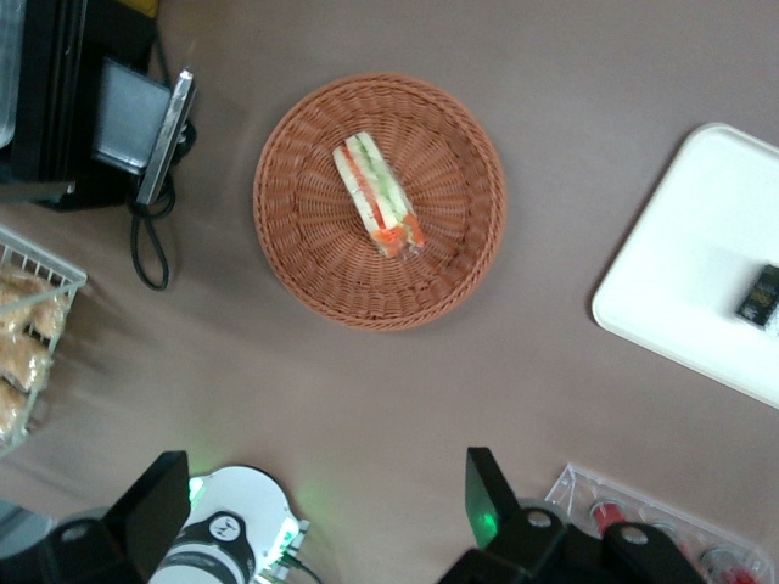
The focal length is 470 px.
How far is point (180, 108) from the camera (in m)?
0.528
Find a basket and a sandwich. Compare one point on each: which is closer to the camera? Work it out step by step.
Basket: at (455, 237), depth ≈ 59.0 cm
Sandwich: at (379, 212), depth ≈ 48.9 cm
Comparison: 48.9 < 59.0
Answer: sandwich
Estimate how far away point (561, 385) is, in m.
0.641
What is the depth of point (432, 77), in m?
0.554
